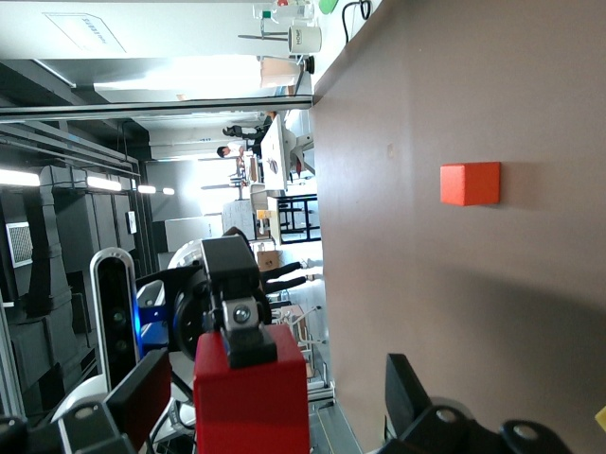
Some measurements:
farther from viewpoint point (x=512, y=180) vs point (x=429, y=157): point (x=429, y=157)
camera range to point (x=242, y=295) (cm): 18.9
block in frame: yes
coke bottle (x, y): coke bottle not found
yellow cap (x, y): not found
